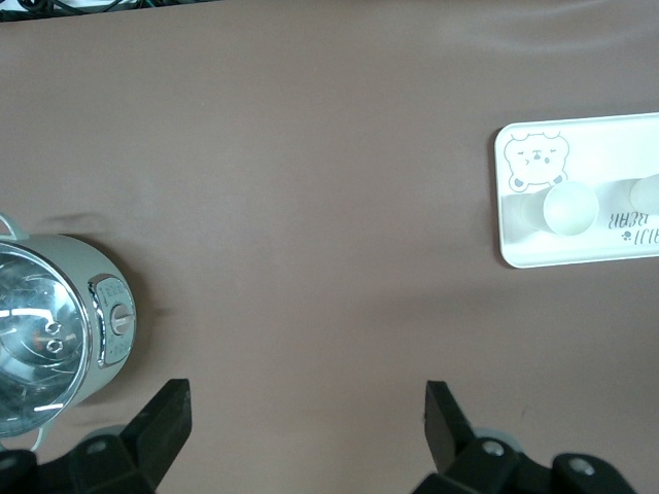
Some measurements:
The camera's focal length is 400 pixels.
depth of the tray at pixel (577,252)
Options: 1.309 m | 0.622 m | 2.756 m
0.622 m
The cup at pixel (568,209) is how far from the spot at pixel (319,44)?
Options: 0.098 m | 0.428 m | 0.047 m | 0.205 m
0.428 m
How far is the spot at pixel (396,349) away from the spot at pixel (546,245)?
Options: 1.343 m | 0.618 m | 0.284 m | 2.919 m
0.284 m
